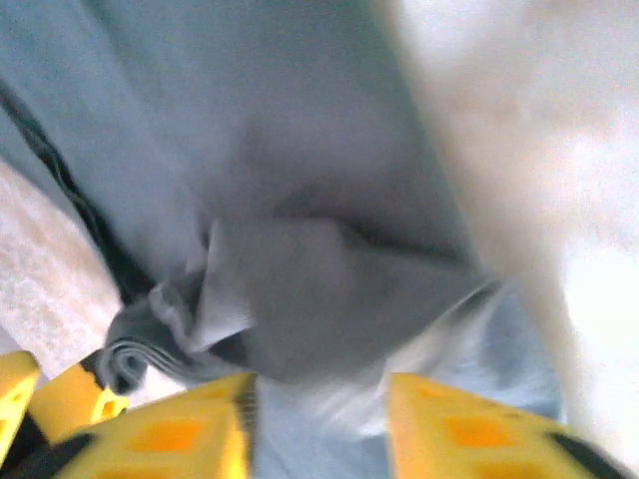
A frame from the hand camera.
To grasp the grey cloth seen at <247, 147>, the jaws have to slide left.
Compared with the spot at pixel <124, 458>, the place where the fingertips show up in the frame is higher.
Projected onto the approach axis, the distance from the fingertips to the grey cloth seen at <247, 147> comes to 78mm.
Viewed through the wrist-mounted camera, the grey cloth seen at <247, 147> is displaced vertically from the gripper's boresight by 41mm up.
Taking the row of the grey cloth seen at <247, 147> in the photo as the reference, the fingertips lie below it.
